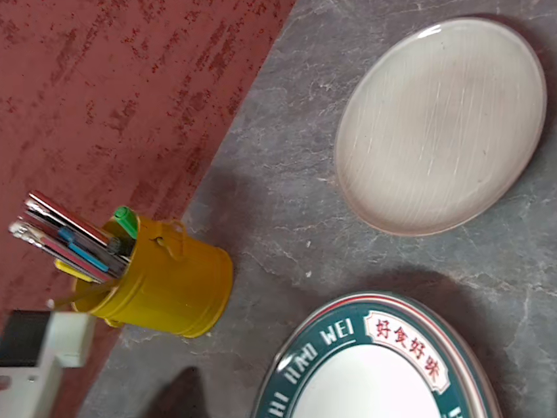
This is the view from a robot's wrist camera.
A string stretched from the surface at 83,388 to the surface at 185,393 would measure 605 millimeters.
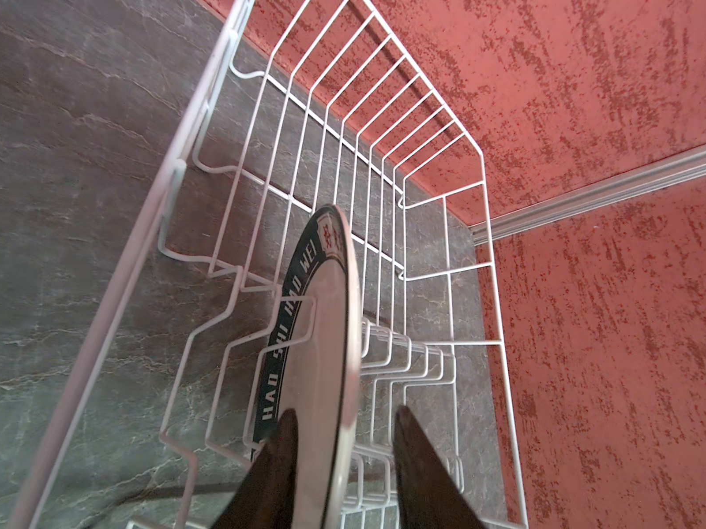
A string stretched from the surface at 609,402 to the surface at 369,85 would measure 579 millimeters.
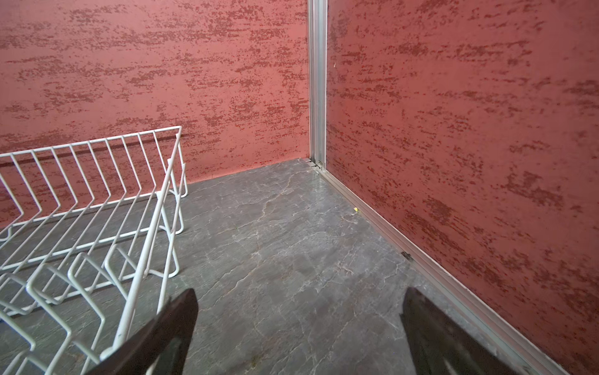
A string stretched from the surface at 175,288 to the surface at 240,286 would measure 79 millimeters.
